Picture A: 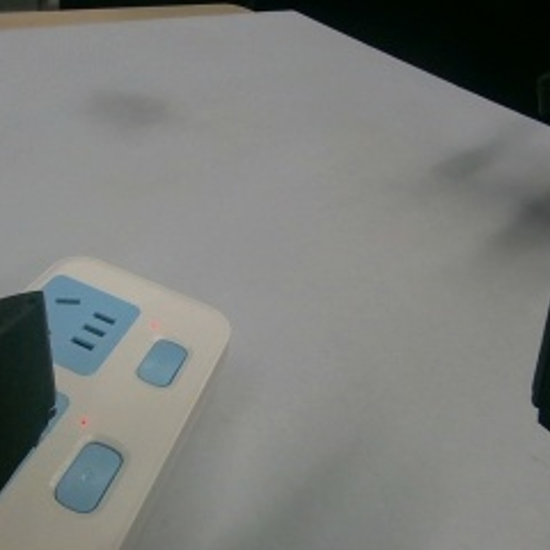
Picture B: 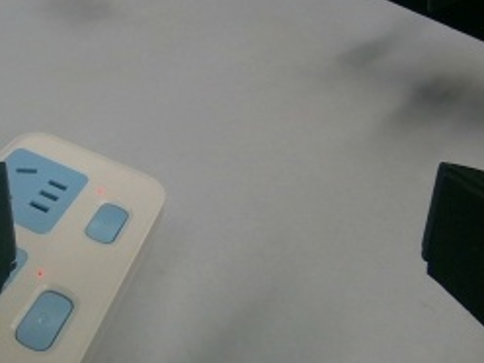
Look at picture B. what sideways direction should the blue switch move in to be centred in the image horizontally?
Right
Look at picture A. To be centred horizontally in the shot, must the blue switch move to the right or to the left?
Right
